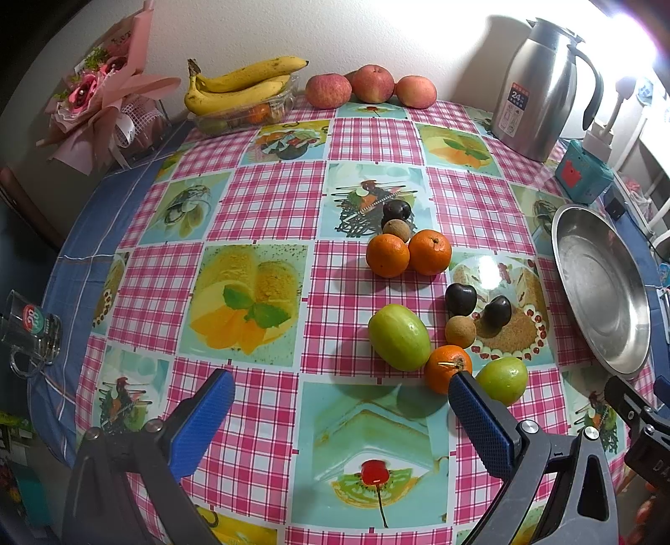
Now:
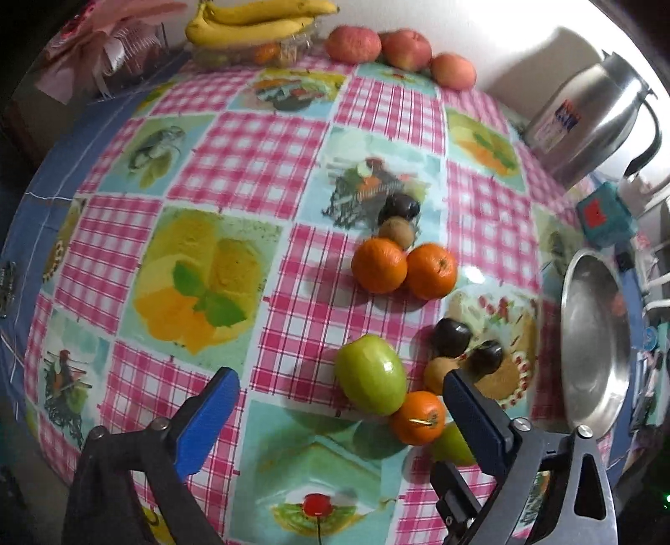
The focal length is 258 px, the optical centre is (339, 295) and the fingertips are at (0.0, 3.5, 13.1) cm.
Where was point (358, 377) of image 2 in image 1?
[389, 335]
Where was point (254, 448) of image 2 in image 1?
[310, 425]
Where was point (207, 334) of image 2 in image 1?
[258, 336]
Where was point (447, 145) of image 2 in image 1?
[424, 155]
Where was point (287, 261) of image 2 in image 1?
[316, 269]
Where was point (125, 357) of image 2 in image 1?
[185, 370]
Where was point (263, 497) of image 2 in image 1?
[322, 473]
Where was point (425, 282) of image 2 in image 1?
[426, 259]
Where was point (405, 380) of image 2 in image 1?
[430, 340]
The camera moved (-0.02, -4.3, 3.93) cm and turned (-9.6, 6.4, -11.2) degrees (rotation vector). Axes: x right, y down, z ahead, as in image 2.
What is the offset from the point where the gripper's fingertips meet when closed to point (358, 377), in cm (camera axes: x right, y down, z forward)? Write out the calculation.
Match in image 1: (389, 335)
Lens distortion: small
With the camera's turn undone = (389, 335) rotated by (9.6, -6.4, 11.2) degrees = (355, 297)
Shift in y = 297 − 377 = -80 px
Pixels from centre = 297 − 295 = 2 px
Depth = (focal length × move down − pixels from centre × move ahead) / shift = (258 × (-4.3) − 2 × 3.93) / (-80) = (-1109.4 − 7.86) / (-80) = -1117.26 / (-80) = 14.0 cm
Right of the camera ≈ 1.1 cm
Down from the camera ≈ 4.6 cm
From the fingertips = (right, down, depth) − fingertips = (1.1, 4.6, 14.0) − (0.0, 3.5, 13.1) = (1.1, 1.1, 0.9) cm
Between the fingers? maybe
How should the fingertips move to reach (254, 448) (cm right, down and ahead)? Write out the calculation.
Match in image 1: (310, 425)
Lens distortion: too large to triangulate
Depth by eye ≈ 14.3 cm
Right of the camera ≈ -5.6 cm
Down from the camera ≈ 10.2 cm
From the fingertips = (right, down, depth) − fingertips = (-5.6, 10.2, 14.3) − (0.0, 3.5, 13.1) = (-5.6, 6.7, 1.2) cm
Between the fingers? no
